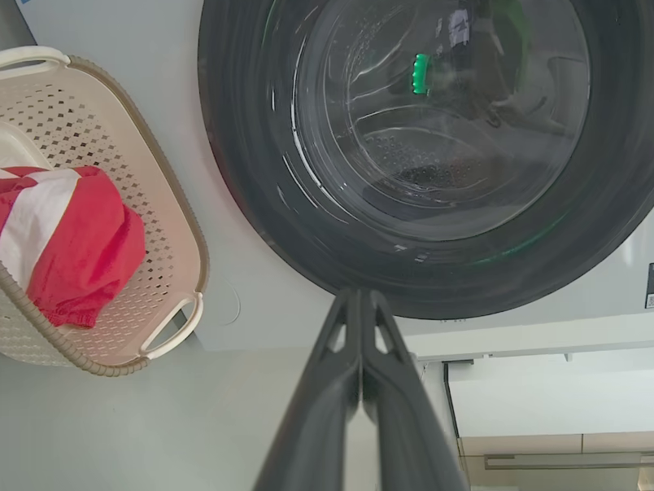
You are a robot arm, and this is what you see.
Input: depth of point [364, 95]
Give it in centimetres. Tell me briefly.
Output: Looking through the camera, point [364, 95] is about 43.3 centimetres away.
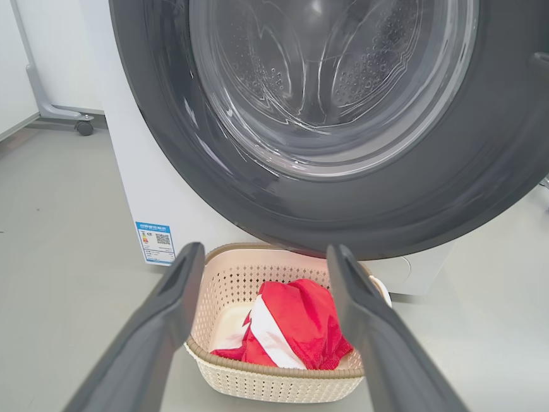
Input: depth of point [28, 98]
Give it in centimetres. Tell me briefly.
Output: Looking through the camera, point [28, 98] is about 99.7 centimetres away.
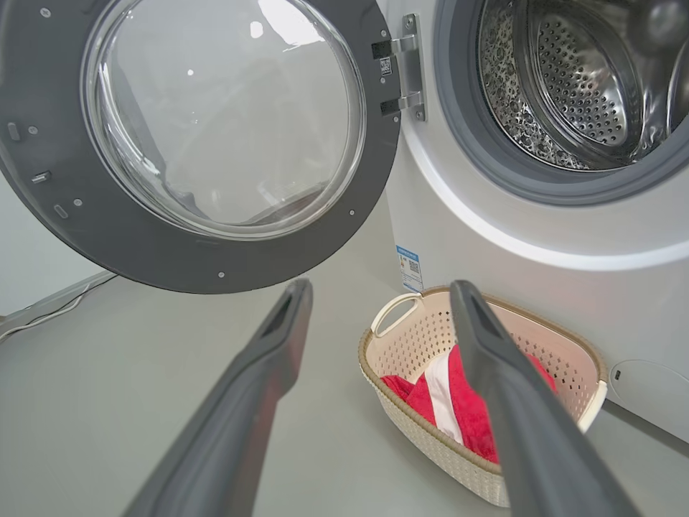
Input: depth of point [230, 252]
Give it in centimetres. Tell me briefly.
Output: Looking through the camera, point [230, 252] is about 43.3 centimetres away.
